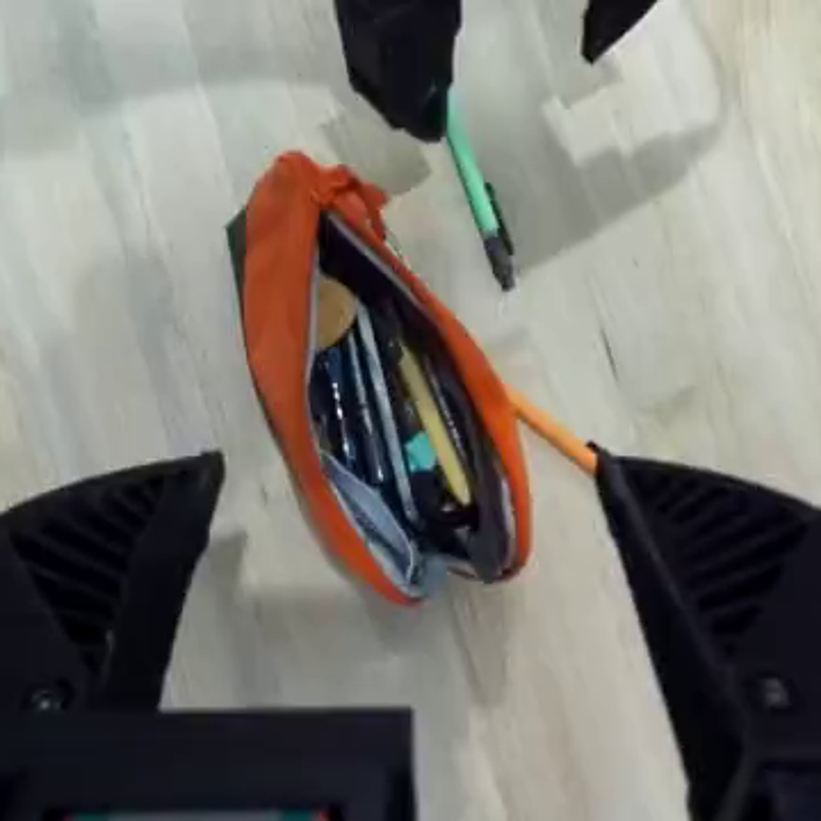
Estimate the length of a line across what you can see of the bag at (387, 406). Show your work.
True size ≈ 21.9 cm
Edges: (285, 156), (455, 572)
Apparent size = √((455 − 285)² + (572 − 156)²) = 449 px
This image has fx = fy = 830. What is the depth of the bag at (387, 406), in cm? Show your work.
Distance from the camera = focal length × true size / apparent size = 830 × 21.9 / 449 = 40.5 cm
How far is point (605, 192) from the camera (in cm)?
49.5
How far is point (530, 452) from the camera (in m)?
0.465
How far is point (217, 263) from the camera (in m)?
0.444
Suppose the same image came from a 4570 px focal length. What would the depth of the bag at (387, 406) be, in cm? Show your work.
Distance from the camera = focal length × true size / apparent size = 4570 × 21.9 / 449 = 222.9 cm
